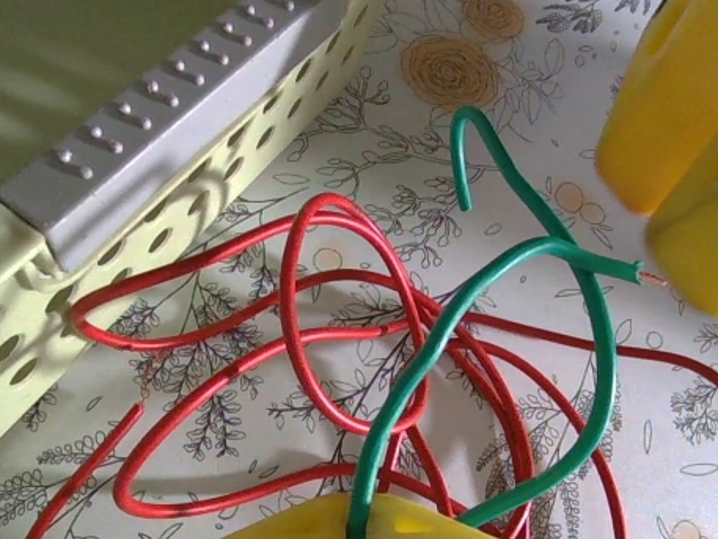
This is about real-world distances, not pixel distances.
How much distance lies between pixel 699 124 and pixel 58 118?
17.2 cm

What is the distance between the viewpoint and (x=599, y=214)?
0.726 feet

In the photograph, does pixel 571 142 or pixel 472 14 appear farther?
pixel 472 14

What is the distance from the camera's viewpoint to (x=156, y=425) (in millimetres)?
145

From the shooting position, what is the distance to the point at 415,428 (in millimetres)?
168

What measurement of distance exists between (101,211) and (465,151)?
6.00 inches

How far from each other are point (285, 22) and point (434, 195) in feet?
0.344

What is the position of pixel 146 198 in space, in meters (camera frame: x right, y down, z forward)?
(-0.036, -0.012, 0.104)

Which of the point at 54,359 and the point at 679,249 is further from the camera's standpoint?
the point at 54,359

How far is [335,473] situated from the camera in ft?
0.521

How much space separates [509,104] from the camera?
0.236 metres

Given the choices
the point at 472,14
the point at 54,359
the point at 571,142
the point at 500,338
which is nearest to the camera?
the point at 54,359

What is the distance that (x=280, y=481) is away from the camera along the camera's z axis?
15.4 centimetres

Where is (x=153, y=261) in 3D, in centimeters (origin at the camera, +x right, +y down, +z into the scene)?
(-5.4, -0.2, 16.1)

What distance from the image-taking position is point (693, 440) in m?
0.188

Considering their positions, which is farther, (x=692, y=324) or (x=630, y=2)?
(x=630, y=2)

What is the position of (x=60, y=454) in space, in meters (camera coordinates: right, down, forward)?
(-0.074, 0.046, 0.148)

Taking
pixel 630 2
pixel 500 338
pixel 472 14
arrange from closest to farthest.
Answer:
pixel 500 338 → pixel 472 14 → pixel 630 2

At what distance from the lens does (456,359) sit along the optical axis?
0.594 feet

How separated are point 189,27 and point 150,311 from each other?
0.346ft

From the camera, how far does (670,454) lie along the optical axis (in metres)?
0.184

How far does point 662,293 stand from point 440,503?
0.373ft

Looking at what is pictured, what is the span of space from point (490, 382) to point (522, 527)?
0.133ft
